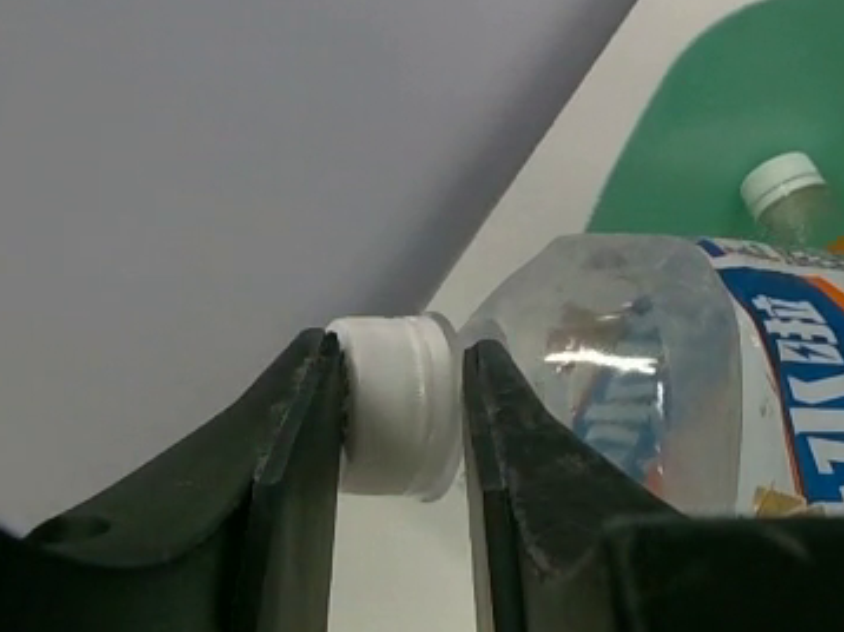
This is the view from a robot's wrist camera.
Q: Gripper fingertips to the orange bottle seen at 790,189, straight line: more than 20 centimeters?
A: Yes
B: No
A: A
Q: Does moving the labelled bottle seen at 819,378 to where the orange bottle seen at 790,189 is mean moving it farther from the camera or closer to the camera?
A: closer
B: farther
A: B
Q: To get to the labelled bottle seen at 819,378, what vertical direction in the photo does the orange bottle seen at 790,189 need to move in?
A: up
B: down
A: B
